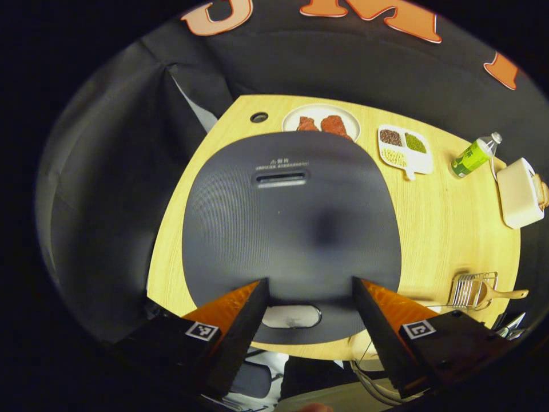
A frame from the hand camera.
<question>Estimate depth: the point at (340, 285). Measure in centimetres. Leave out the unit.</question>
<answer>13.3</answer>
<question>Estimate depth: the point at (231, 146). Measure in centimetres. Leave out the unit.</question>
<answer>21.2</answer>
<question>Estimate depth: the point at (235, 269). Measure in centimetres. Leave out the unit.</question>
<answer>15.4</answer>
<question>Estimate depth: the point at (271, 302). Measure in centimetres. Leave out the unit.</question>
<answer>13.8</answer>
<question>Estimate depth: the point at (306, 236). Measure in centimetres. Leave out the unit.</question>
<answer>15.5</answer>
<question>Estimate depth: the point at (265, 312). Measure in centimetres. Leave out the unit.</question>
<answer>13.3</answer>
